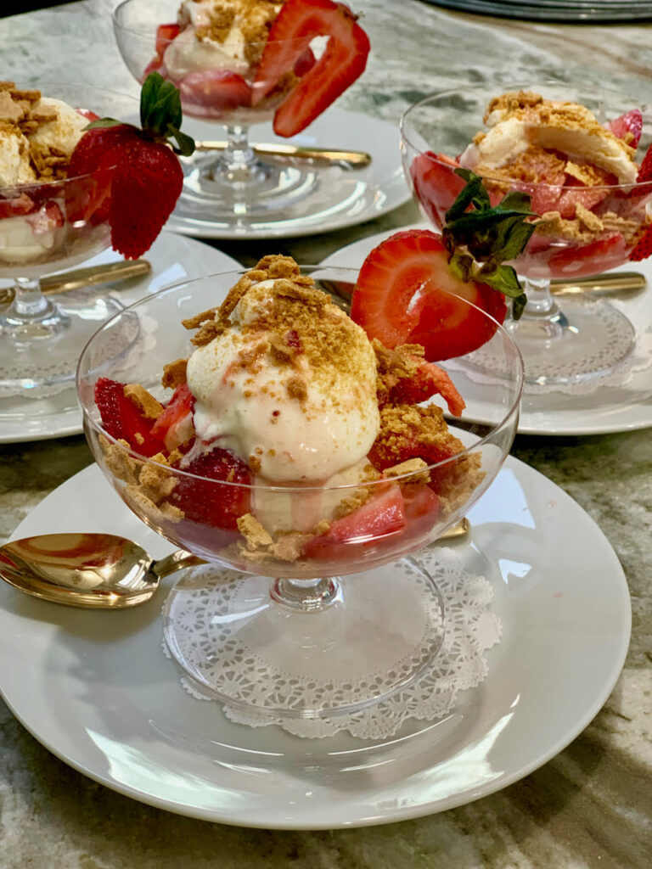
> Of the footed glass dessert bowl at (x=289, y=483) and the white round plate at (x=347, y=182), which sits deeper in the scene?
the white round plate
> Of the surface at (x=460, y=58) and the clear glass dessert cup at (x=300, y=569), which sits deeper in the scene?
the surface at (x=460, y=58)
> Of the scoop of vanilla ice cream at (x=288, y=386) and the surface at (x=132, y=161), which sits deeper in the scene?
the surface at (x=132, y=161)
